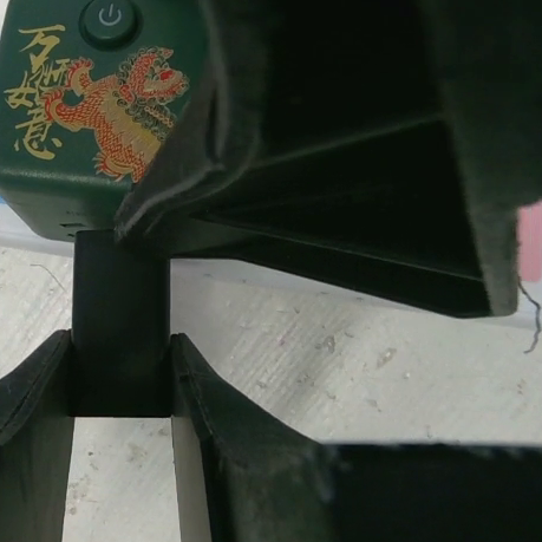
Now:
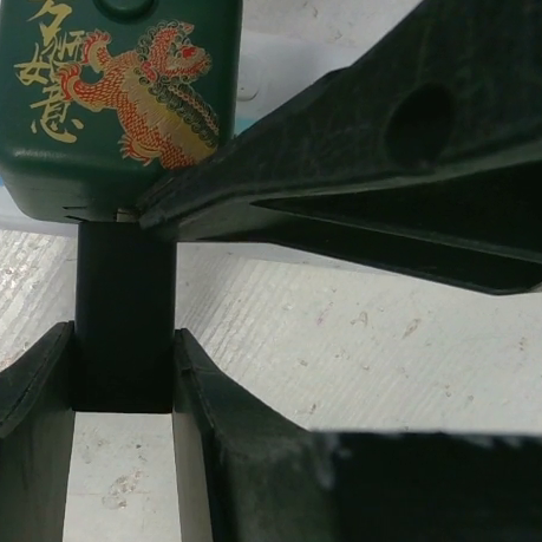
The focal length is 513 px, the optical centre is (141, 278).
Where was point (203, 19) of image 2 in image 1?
moved
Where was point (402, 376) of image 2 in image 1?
[374, 409]
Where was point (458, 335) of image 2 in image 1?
[441, 371]
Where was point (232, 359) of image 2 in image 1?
hidden
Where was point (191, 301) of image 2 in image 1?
hidden
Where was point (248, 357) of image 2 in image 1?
hidden
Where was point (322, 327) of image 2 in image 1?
[284, 349]
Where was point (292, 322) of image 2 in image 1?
[251, 342]
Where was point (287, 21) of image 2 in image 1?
hidden
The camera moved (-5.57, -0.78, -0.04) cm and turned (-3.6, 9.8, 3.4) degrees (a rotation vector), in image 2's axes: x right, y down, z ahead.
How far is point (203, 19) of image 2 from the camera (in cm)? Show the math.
Match in image 1: it moved, so can't triangulate
Estimated depth ≈ 11.7 cm
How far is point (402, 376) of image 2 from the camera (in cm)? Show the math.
Match in image 1: (374, 409)
Lens distortion: small
Corrected for the turn = (374, 409) rotated by (3.6, -9.8, -3.4) degrees = (278, 358)
Parallax in x = 278 - 402 = -124 px
Pixels from centre = 278 - 141 = 137 px
Depth = (focal length * move right - pixels from centre * move ahead) / parallax = (513 * (-5.57) - 137 * (-0.04)) / (-124) = (-2857.41 - (-5.48)) / (-124) = -2851.93 / (-124) = 23.0 cm
